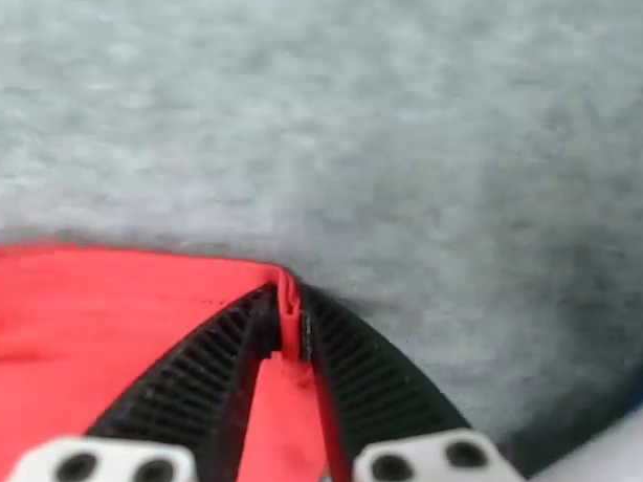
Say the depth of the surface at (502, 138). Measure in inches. 4.0 in
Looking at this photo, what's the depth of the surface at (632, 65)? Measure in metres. 0.095 m
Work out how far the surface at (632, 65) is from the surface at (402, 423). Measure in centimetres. 8.3 cm
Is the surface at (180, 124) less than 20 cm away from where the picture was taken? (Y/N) Y
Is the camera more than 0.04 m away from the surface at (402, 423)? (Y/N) Y
